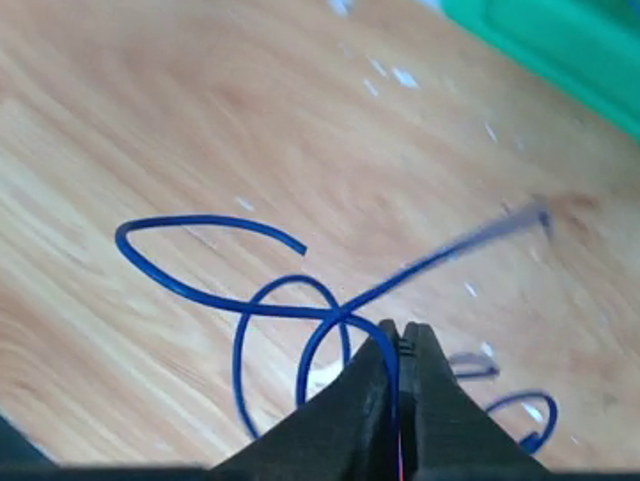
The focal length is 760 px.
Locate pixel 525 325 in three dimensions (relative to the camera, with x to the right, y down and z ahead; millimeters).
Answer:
(70, 29, 252)

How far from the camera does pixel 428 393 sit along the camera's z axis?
102mm

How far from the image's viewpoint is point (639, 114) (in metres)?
0.205

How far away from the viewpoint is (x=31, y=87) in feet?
1.160

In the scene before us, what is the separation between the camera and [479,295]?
0.260 metres

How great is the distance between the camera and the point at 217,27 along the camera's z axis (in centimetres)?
31.2

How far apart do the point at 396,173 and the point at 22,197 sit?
0.571 ft

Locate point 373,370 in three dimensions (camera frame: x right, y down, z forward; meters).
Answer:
(0.008, 0.019, 0.114)

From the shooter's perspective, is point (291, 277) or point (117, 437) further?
point (117, 437)

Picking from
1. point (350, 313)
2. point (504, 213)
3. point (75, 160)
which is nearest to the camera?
point (504, 213)

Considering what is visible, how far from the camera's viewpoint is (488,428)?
0.089 metres

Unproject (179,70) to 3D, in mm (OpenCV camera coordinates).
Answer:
(-55, -69, 319)

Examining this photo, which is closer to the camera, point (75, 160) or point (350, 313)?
point (350, 313)

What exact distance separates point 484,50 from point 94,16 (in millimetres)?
172

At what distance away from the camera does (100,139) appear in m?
0.336

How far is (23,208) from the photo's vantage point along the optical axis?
1.157 ft

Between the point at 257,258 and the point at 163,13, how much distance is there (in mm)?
110

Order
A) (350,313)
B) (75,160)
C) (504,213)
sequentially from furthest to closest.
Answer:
(75,160) → (350,313) → (504,213)

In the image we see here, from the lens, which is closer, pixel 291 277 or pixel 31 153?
pixel 291 277

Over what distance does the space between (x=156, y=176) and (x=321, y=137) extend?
0.075 meters

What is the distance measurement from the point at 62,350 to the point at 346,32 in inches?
7.04

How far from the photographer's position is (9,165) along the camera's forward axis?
358mm

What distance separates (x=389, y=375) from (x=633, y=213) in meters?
0.158
